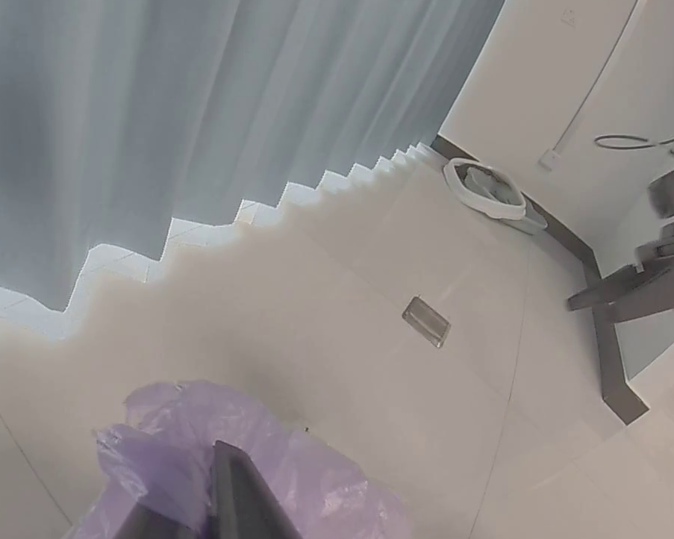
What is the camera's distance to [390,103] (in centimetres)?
121.1

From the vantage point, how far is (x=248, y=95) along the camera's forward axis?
631 millimetres

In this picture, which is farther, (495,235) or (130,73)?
(495,235)

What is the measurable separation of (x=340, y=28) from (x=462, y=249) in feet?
2.905

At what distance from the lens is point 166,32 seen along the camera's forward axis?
0.416 meters

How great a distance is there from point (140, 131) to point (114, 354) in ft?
1.143

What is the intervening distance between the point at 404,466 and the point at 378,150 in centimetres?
105.4

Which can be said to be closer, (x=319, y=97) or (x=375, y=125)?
(x=319, y=97)

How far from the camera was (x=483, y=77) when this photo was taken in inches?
74.39

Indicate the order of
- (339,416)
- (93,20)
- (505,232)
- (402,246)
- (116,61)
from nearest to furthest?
(93,20) → (116,61) → (339,416) → (402,246) → (505,232)

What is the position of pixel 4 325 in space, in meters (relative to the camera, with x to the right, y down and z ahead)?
(-0.491, 0.094, 0.436)

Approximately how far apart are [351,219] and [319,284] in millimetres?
345

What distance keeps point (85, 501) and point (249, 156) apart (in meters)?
0.639

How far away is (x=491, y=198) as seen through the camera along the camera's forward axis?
176.1cm

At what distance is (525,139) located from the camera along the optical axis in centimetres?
195.4

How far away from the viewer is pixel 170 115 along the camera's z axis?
490 millimetres

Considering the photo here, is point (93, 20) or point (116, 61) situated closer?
point (93, 20)

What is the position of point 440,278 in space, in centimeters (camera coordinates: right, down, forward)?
(30.1, 2.8, 116.9)

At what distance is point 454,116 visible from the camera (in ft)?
6.672

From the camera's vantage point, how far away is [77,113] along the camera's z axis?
308mm

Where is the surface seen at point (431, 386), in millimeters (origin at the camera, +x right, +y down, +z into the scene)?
(203, 240, 826)

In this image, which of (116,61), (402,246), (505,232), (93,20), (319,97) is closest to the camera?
(93,20)

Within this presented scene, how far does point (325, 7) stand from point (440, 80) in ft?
3.050
